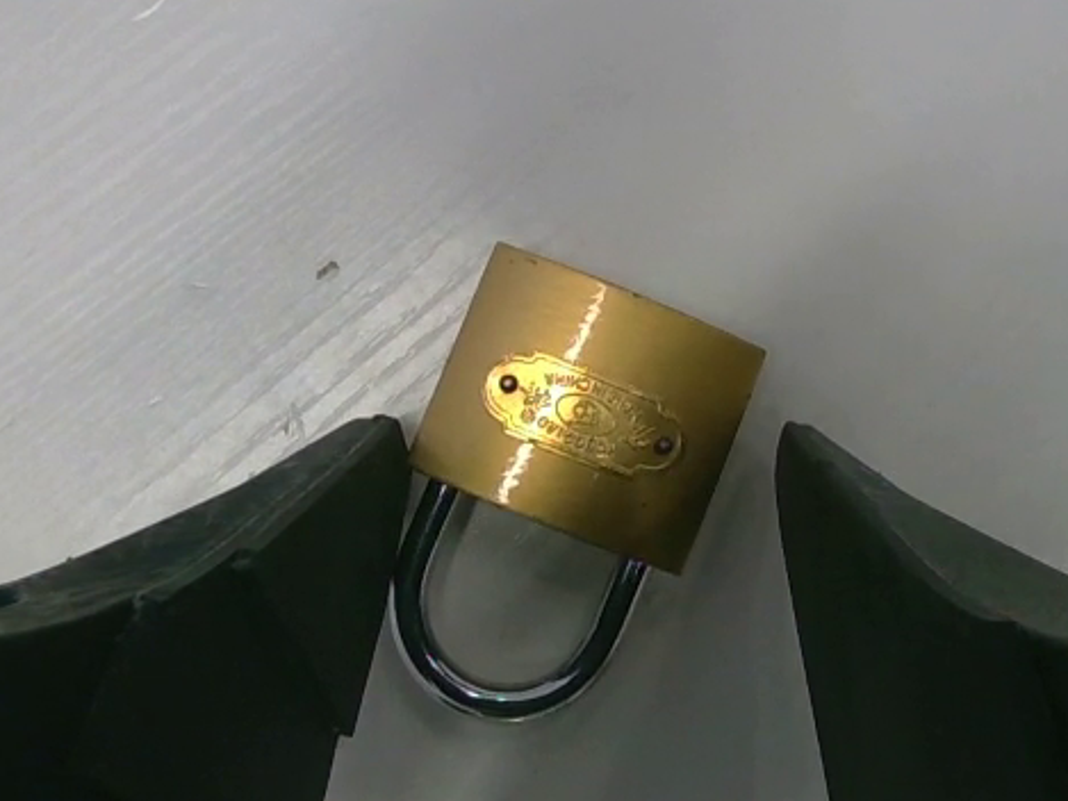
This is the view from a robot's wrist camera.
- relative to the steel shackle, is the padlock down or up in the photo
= up
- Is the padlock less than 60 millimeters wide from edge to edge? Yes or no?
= yes
